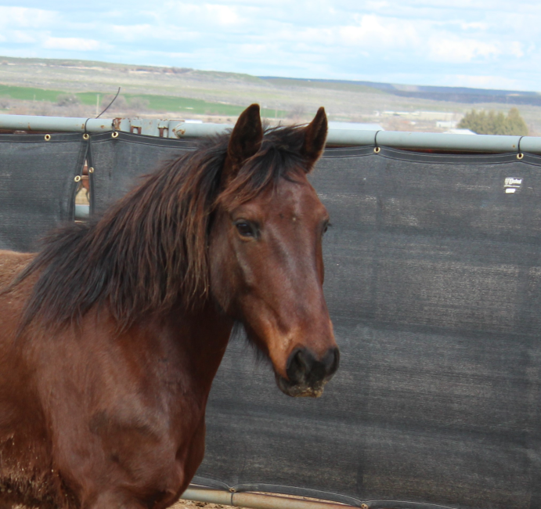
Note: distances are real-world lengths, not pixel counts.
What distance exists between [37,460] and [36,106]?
40.6m

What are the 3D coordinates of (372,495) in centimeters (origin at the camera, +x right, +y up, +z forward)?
(61, -144, 356)

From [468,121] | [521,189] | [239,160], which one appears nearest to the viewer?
[239,160]

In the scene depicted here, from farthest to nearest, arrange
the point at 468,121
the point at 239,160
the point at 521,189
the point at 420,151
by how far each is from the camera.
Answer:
the point at 468,121 > the point at 420,151 > the point at 521,189 > the point at 239,160

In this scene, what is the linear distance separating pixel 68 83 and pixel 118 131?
3029 inches

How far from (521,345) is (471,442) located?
2.05 ft

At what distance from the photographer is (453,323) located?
3.42m

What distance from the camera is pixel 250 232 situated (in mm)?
2127

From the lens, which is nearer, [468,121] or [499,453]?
[499,453]

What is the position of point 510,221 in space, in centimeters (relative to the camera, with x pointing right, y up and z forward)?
(133, 19, 332)

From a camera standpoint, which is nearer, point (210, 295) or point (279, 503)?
point (210, 295)

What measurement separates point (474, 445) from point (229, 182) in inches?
87.8

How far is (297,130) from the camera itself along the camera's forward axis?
2377 mm

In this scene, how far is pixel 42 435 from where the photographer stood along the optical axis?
2330 mm

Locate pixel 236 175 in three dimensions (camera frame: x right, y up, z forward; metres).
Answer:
(-0.13, 0.30, 2.24)

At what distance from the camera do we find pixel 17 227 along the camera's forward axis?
151 inches

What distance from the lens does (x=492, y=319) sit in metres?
3.36

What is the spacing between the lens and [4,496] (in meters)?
2.41

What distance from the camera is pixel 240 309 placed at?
2230mm

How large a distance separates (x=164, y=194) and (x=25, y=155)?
6.31ft

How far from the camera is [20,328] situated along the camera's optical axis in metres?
2.37

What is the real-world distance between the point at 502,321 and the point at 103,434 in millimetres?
2251
